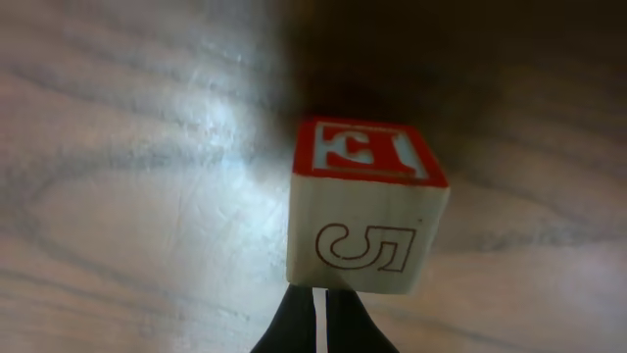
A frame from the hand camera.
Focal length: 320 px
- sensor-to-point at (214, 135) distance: 8.8cm
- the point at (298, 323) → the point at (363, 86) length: 5.6cm
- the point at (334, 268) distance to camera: 7.1cm
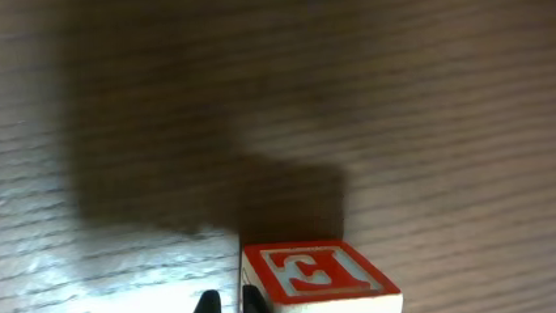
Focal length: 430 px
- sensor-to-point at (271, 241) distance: 11.8cm
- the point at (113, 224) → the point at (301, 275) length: 4.9cm
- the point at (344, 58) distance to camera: 11.3cm
